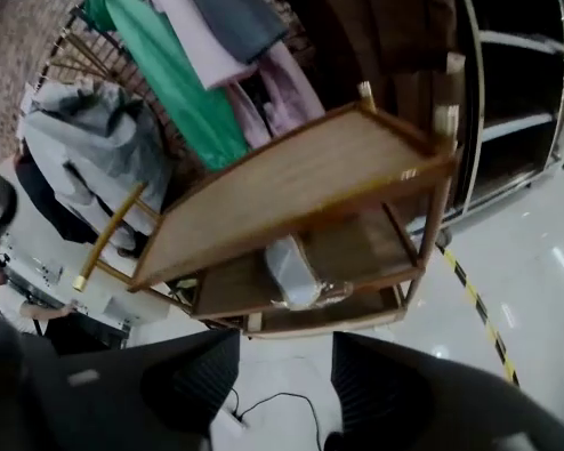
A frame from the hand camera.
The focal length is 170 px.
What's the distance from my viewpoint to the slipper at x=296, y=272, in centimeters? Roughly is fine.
36

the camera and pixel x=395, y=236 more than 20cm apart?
yes

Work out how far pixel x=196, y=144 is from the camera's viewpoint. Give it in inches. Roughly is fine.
16

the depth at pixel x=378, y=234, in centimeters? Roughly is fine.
36

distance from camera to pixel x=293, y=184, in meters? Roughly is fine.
0.24

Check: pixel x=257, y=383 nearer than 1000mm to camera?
yes

